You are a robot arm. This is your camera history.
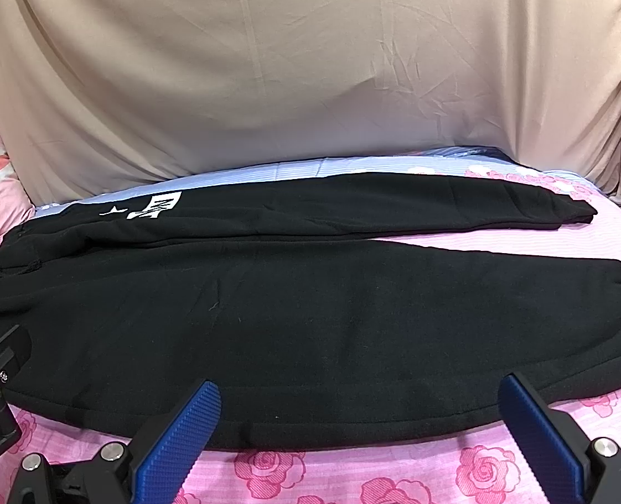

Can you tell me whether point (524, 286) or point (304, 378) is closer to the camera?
Point (304, 378).

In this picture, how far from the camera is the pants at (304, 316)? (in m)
0.233 m.

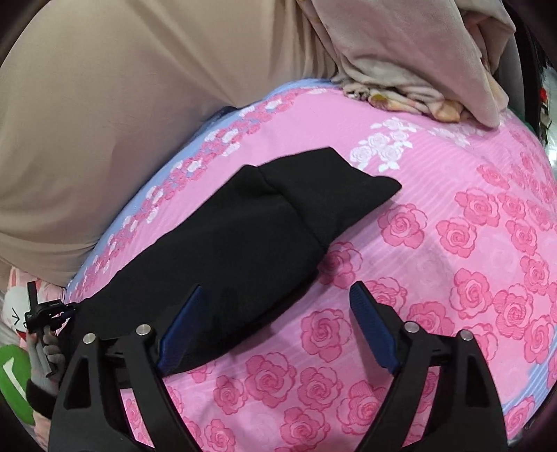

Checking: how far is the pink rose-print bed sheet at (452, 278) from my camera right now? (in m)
0.089 m.

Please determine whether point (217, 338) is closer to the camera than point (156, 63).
Yes.

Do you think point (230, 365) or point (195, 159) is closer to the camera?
Point (230, 365).

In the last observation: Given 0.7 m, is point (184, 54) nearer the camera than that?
Yes.

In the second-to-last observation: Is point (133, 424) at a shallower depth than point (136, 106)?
Yes.

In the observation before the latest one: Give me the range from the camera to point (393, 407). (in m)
0.161 m.

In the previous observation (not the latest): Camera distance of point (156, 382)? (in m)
0.192 m.

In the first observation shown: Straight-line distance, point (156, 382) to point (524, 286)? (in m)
0.275 m.

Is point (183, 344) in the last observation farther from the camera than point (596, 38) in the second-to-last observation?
No.

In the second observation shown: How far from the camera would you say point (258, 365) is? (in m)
0.114 m.

